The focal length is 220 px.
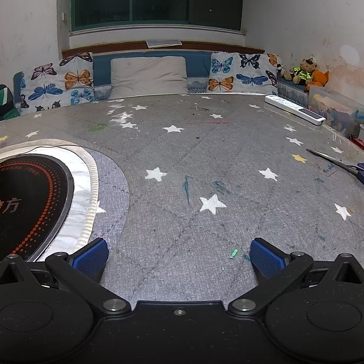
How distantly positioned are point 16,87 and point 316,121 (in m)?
1.886

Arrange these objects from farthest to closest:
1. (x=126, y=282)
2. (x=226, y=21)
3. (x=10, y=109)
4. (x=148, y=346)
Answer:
(x=226, y=21) → (x=10, y=109) → (x=126, y=282) → (x=148, y=346)

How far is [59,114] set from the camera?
389 millimetres

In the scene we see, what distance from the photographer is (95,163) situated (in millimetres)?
245

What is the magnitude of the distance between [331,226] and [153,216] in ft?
0.551

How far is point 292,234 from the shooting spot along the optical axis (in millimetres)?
166

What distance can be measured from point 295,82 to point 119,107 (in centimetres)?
169.2

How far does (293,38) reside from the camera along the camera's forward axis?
5.088 feet

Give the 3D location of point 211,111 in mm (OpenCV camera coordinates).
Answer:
(56, -133, 400)

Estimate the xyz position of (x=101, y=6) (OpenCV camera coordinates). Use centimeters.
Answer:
(-89.8, -196.5, 175.6)

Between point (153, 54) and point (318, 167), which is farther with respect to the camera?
point (153, 54)

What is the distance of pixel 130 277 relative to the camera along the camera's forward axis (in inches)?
5.27

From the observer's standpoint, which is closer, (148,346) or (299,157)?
(148,346)

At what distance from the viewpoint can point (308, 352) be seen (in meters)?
0.032

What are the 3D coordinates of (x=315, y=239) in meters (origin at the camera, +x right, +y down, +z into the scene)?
(0.116, 0.050, 0.161)

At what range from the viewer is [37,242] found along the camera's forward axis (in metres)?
0.153

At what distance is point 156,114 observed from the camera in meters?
0.373

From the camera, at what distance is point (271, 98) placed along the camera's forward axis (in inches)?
18.86

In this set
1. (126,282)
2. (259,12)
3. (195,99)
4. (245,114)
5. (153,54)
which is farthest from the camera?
(259,12)

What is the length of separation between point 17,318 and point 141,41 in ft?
7.103

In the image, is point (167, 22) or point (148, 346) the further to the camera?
point (167, 22)

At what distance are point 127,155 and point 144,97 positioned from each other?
0.266 metres

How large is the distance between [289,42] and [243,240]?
88.25 inches
